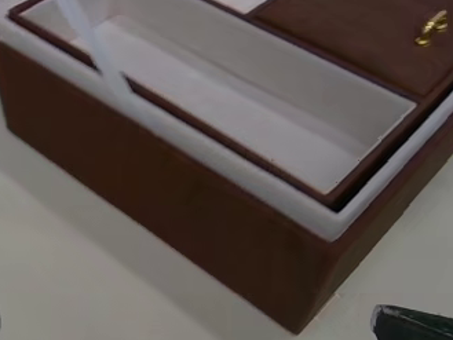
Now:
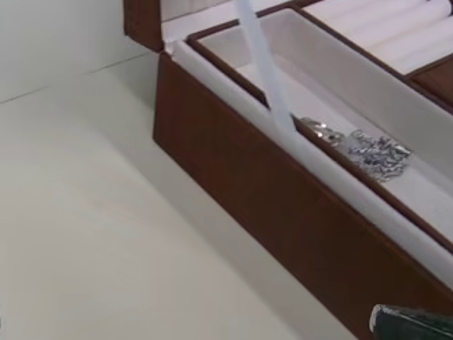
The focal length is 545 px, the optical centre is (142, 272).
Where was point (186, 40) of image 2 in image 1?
[8, 16]
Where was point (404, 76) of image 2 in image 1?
[245, 15]
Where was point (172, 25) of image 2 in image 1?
out of view
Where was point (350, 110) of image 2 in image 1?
[202, 61]
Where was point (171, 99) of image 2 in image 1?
[9, 83]
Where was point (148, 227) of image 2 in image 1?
[14, 227]
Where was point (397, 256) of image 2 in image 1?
[258, 210]
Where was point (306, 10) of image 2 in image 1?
out of view
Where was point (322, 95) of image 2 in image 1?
[172, 50]
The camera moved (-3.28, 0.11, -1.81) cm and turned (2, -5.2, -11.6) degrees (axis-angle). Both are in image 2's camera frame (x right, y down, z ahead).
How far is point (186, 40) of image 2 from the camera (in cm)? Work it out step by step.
Same point in image 1: (8, 16)
Lens distortion: small
With the camera's turn undone = (8, 16) rotated by (-2, 5.2, 11.6) degrees = (111, 26)
Disparity in x = 111 - 186 = -75 px
Pixels from centre = 111 - 142 = -31 px
Depth = (focal length * move right - pixels from centre * move ahead) / disparity = (545 * (-3.28) - (-31) * (-1.81)) / (-75) = (-1787.6 - 56.11) / (-75) = -1843.71 / (-75) = 24.6 cm
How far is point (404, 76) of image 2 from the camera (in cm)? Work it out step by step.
Same point in image 1: (245, 15)
Lens distortion: small
With the camera's turn undone = (245, 15) rotated by (-2, 5.2, 11.6) degrees = (344, 63)
Disparity in x = 344 - 404 = -60 px
Pixels from centre = 344 - 142 = 202 px
Depth = (focal length * move right - pixels from centre * move ahead) / disparity = (545 * (-3.28) - 202 * (-1.81)) / (-60) = (-1787.6 - (-365.62)) / (-60) = -1421.98 / (-60) = 23.7 cm
